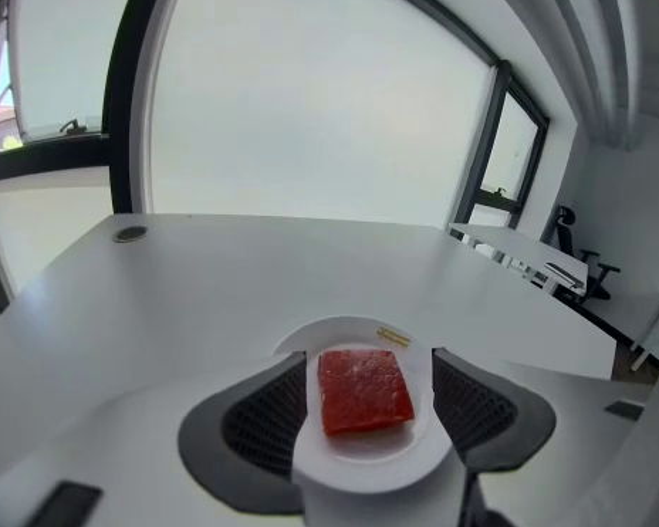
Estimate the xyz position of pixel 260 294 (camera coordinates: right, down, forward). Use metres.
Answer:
(-0.083, 0.038, 0.260)

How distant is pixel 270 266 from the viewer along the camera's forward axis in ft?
1.027

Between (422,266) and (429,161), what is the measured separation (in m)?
0.859

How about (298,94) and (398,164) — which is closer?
(298,94)

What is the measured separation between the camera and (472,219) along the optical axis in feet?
4.162

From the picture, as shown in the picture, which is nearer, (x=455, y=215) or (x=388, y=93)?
(x=388, y=93)

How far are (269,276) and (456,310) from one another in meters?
0.269

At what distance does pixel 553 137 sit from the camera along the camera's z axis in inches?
39.19

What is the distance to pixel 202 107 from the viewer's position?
0.564 metres

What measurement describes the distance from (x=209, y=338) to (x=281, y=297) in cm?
9.3

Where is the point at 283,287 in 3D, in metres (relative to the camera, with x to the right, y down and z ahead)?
(-0.059, 0.031, 0.278)

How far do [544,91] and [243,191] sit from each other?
188.4 cm

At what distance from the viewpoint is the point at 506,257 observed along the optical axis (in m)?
0.590

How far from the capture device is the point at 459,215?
3.897 feet

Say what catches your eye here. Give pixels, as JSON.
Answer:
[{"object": "plate", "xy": [377, 462]}, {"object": "meat", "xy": [367, 388]}]

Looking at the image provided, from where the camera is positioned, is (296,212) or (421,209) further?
(421,209)

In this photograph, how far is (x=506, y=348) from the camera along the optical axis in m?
0.210

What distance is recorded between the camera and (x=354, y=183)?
0.893m
